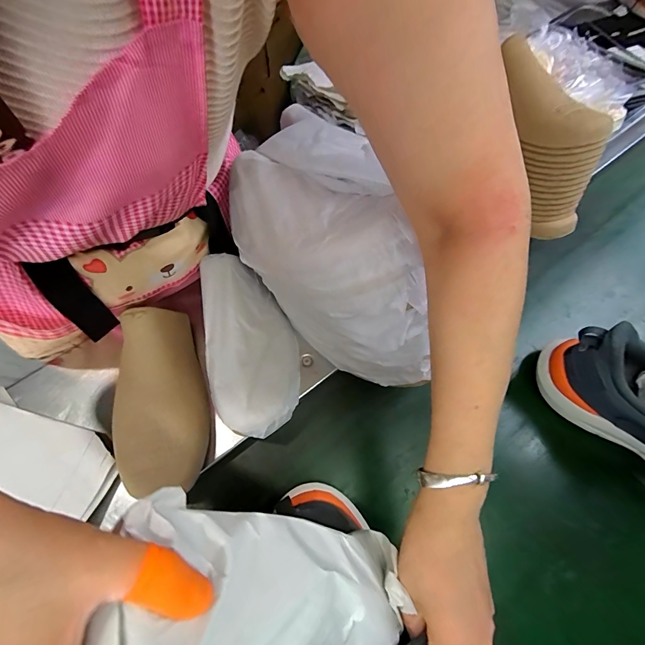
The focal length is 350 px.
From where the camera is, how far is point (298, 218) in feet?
1.08

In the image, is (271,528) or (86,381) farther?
(86,381)

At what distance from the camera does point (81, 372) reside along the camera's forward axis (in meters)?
0.45

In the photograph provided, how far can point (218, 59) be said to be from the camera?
0.577 feet

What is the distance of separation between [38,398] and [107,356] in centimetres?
9.0

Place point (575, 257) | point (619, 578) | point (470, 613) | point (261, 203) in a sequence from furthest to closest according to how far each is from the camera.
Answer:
1. point (575, 257)
2. point (619, 578)
3. point (261, 203)
4. point (470, 613)

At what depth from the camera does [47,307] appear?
1.092 feet

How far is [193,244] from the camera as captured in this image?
38.9 centimetres

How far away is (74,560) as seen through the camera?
0.493 feet

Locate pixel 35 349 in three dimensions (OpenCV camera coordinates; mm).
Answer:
(-324, 30, 395)

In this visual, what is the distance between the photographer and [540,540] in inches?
16.21

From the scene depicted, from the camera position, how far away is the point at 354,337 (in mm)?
364

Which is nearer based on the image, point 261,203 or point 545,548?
point 261,203

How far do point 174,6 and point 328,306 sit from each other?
24.4 cm

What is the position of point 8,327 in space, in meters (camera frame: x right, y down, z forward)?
(-0.314, 0.005, 0.349)

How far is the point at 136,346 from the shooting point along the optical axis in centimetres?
37.9

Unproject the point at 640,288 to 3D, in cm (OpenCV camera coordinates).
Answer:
(49.4, -5.3, 54.3)

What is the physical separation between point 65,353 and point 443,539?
1.639 ft

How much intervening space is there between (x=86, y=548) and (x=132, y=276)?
0.869 feet

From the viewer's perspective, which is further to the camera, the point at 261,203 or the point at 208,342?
the point at 208,342

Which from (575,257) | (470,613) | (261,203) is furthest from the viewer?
(575,257)

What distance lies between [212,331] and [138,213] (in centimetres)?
18.9

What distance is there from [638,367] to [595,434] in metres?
0.10
